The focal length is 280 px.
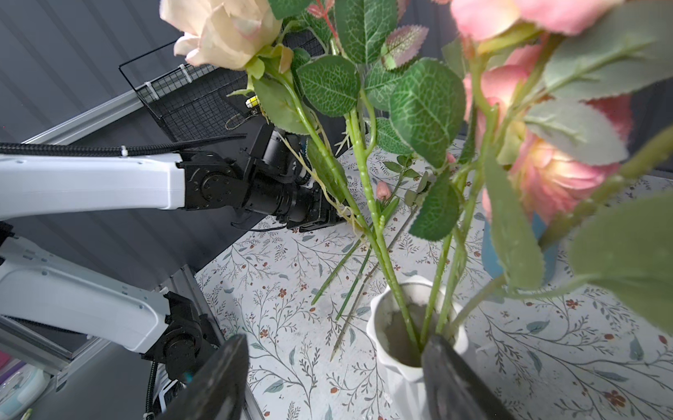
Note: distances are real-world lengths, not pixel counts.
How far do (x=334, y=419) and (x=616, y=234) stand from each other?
0.416 meters

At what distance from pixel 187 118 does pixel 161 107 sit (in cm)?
5.1

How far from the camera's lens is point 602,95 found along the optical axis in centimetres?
8.0

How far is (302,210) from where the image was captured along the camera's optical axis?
0.444 metres

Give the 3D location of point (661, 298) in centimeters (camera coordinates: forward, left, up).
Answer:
(7.4, -8.5, -2.2)

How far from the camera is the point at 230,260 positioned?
69.0cm

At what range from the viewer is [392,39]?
0.147 m

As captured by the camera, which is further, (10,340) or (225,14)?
(10,340)

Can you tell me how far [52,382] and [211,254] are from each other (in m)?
0.375

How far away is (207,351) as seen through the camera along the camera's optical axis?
0.466 meters

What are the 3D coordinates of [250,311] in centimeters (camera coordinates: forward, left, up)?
(56.2, 17.2, -18.8)

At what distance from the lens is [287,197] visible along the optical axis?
42.8cm

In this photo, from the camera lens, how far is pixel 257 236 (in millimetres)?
720

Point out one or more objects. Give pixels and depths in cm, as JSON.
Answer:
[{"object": "white ribbed vase", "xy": [399, 373], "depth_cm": 19.0}]

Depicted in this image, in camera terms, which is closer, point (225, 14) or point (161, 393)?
point (225, 14)

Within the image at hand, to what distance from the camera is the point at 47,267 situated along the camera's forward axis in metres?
0.308

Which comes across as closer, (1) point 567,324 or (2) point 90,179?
(2) point 90,179

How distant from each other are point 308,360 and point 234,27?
44.6cm
